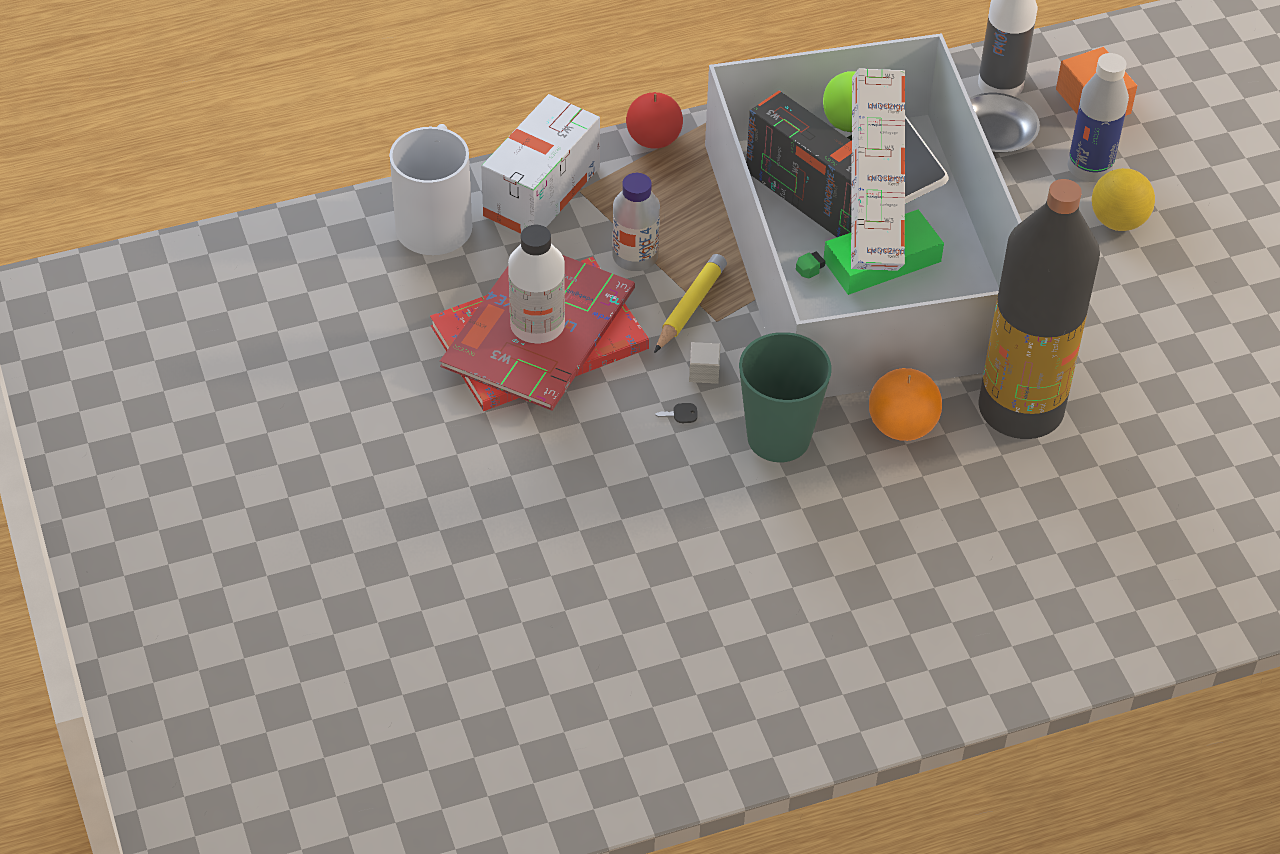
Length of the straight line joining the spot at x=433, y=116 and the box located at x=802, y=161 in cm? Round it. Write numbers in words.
one hundred fifty-four centimetres
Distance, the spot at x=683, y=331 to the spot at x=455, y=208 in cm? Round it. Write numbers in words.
twenty-seven centimetres
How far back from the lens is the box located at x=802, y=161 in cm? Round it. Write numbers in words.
two hundred seventy-six centimetres
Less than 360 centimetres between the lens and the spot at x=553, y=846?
yes
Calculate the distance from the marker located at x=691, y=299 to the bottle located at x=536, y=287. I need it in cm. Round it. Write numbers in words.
twenty centimetres
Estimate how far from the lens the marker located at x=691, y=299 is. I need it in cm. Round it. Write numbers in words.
two hundred seventy-one centimetres
